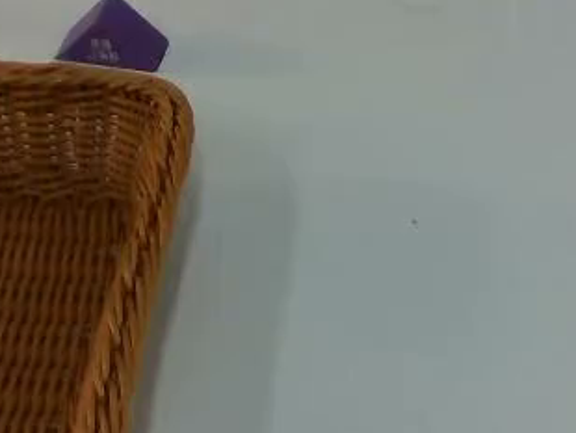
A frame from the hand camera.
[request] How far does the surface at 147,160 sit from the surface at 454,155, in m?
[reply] 0.166m.
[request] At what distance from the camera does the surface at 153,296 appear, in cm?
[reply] 44.5cm.
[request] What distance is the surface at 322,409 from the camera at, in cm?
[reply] 46.9cm.
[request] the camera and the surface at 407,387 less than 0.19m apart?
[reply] No.
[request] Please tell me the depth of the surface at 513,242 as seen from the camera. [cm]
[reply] 53.6cm.
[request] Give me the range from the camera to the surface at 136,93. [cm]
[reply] 52.1cm.
